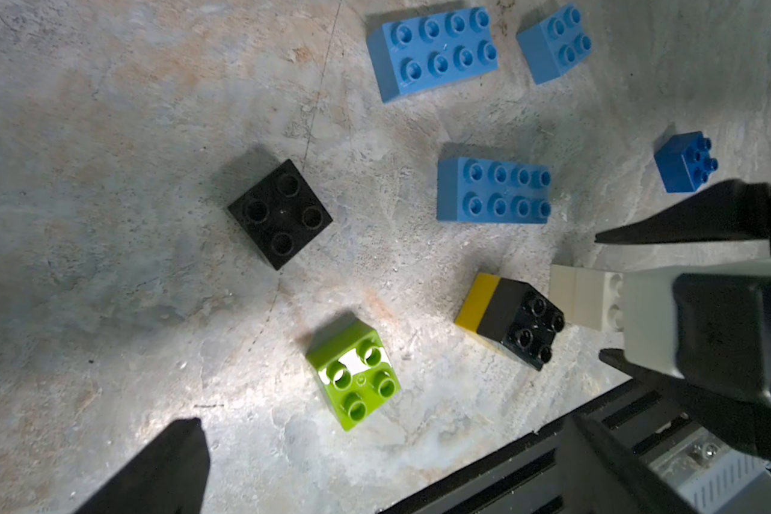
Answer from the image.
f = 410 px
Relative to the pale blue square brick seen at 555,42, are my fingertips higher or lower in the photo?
Lower
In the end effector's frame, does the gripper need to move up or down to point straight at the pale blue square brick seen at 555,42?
Up
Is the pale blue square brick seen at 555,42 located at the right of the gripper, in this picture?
Yes
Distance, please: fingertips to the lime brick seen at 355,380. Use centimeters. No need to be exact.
9 centimeters
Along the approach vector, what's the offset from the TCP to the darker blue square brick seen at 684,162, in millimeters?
212 millimeters
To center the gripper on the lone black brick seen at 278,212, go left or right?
Left
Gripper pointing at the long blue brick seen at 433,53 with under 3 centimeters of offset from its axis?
No
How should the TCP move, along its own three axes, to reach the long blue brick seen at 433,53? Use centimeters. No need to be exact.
Right 3 centimeters, then up 6 centimeters, then forward 15 centimeters
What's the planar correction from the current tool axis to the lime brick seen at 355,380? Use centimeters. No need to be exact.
Left 1 centimeter, then down 6 centimeters
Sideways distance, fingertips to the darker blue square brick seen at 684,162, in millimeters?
Right 220 millimeters
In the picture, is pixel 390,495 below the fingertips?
Yes
